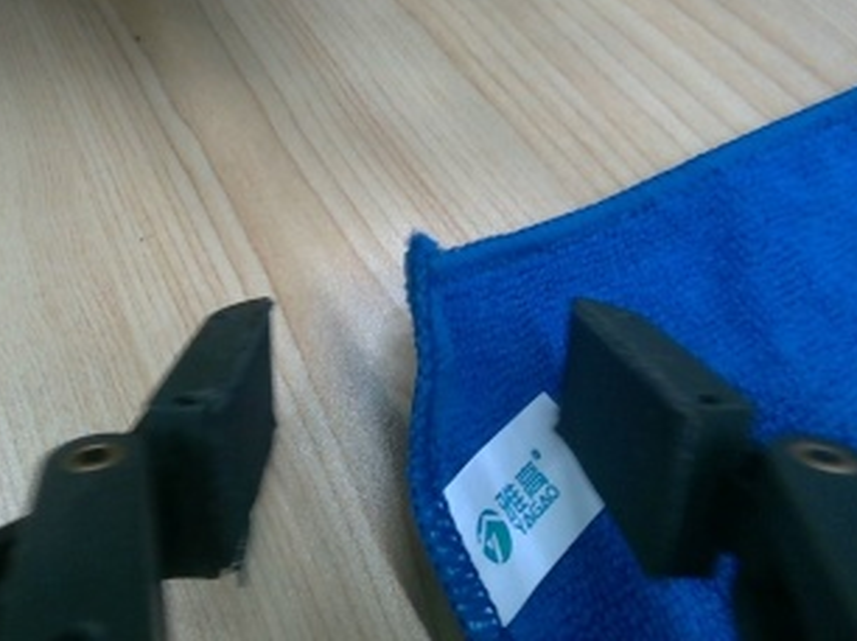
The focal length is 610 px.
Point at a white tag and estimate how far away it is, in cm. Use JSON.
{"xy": [519, 494], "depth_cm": 10.1}
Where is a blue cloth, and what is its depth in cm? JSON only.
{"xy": [779, 250], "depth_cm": 12.4}
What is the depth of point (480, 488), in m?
0.102
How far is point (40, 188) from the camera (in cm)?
13.9
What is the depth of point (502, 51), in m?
0.157
